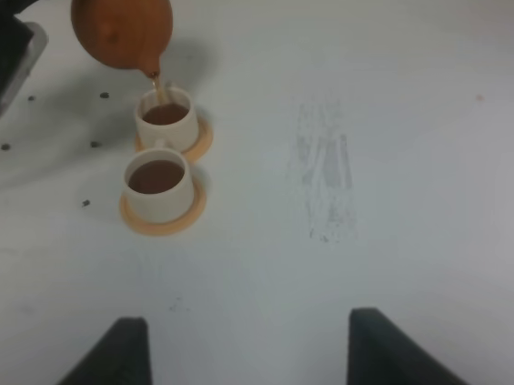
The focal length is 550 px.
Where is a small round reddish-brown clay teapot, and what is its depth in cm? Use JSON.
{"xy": [120, 14], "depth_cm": 37.6}
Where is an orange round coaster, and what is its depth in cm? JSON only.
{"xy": [141, 227], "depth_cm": 45.1}
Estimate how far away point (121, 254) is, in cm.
43.9
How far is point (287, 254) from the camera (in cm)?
42.4
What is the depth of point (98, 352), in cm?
9.9
